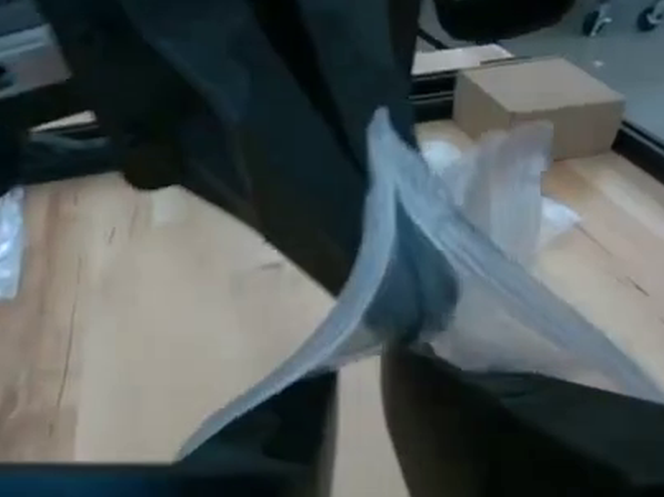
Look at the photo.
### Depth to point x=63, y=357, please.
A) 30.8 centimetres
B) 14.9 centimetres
A) 30.8 centimetres

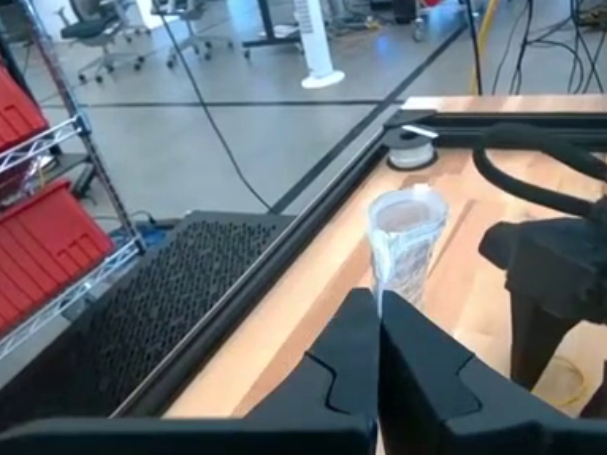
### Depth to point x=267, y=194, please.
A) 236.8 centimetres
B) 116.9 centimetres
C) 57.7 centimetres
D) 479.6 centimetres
A) 236.8 centimetres

